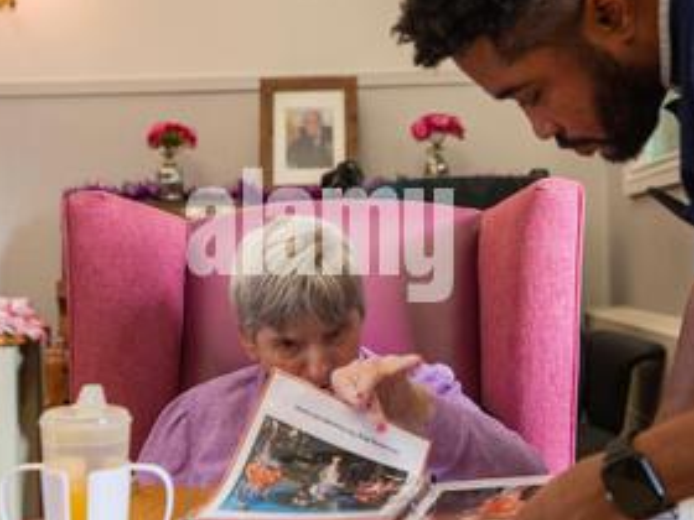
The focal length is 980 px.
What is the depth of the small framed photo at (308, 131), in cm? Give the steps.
Edge pixels: (308, 76), (308, 185)
Actual span ≈ 31.0 cm
Apparent span = 185 - 76 = 109 px
Distance = focal length · actual span / apparent span = 980 · 31.0 / 109 = 278.7 cm
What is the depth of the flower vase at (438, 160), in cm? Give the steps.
Edge pixels: (436, 139), (436, 177)
Actual span ≈ 10.5 cm
Apparent span = 177 - 139 = 38 px
Distance = focal length · actual span / apparent span = 980 · 10.5 / 38 = 270.8 cm
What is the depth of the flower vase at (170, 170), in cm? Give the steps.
Edge pixels: (166, 147), (173, 201)
Actual span ≈ 14.9 cm
Apparent span = √((173 - 166)² + (201 - 147)²) = 54 px
Distance = focal length · actual span / apparent span = 980 · 14.9 / 54 = 270.4 cm
